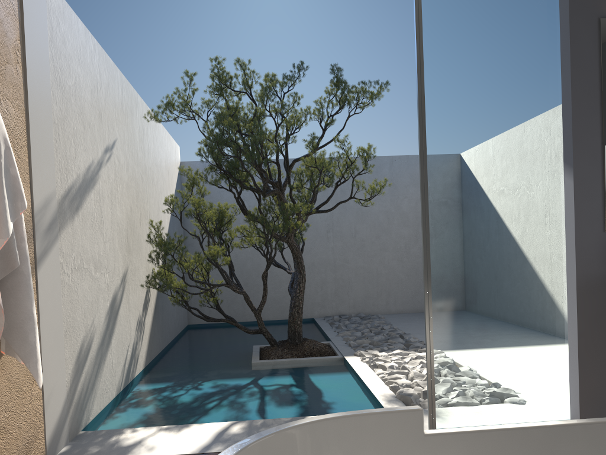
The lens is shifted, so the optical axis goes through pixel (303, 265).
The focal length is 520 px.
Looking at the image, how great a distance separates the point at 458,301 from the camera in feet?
10.5

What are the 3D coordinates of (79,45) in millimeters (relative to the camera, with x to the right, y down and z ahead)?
(-1678, -1643, 3921)

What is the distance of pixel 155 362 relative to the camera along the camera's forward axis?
20.0 ft

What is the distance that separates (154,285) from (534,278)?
3262mm

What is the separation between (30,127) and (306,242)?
6240 mm

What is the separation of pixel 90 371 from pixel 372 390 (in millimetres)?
2205

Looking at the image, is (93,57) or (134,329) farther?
(134,329)

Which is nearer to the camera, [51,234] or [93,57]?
[51,234]

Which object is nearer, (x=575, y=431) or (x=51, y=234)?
(x=575, y=431)

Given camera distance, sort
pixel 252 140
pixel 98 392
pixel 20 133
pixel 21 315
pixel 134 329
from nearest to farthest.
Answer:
pixel 21 315 < pixel 20 133 < pixel 98 392 < pixel 252 140 < pixel 134 329

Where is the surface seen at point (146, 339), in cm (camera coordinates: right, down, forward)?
(-171, 80, 572)

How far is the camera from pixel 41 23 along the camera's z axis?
321cm

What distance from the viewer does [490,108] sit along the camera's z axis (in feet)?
10.5

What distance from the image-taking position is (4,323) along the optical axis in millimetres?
2466

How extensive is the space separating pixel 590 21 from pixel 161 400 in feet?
13.6

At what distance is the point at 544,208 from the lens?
3.24 metres

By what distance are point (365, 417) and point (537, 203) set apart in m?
2.33

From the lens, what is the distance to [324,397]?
14.3 feet

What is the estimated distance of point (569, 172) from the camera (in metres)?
3.17

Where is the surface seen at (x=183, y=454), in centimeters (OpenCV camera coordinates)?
(-71, 112, 311)

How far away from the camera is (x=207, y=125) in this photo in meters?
5.19

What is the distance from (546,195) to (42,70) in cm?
319

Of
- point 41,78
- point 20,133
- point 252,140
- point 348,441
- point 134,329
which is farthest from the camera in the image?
point 134,329
